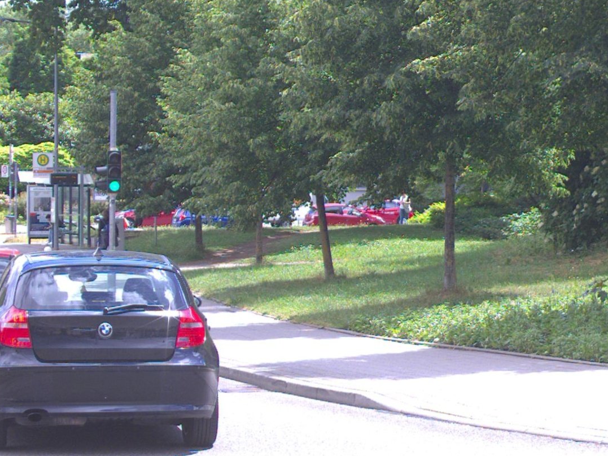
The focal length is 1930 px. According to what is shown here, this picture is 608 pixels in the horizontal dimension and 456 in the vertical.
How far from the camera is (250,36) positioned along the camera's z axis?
39474 mm

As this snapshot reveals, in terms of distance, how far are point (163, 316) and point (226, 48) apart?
3641 cm

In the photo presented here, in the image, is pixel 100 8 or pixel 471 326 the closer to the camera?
pixel 471 326

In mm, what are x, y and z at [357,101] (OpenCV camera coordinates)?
(889, -2072, 31964)

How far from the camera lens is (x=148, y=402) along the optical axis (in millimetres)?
12951

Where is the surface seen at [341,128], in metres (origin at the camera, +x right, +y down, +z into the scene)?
(0.61, -1.61, 31.66)

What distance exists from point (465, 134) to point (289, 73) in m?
8.87

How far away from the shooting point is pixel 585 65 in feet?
74.7

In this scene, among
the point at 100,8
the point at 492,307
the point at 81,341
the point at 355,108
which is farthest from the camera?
the point at 100,8

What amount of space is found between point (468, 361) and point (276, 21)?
18.4 meters

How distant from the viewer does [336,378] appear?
20.4 meters

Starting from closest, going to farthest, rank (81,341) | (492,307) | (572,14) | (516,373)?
(81,341), (516,373), (572,14), (492,307)

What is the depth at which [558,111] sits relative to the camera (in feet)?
81.8

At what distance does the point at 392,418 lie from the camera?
16816 mm

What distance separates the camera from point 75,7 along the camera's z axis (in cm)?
6679

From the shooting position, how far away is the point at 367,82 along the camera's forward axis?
31.5m

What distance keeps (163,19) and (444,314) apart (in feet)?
104

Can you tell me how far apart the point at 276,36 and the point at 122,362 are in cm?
2810

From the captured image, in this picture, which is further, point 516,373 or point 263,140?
point 263,140

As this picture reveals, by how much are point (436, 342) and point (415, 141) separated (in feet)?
24.2

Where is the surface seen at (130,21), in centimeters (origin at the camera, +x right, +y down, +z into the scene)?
(-600, -710, 6742)

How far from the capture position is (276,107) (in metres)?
39.5
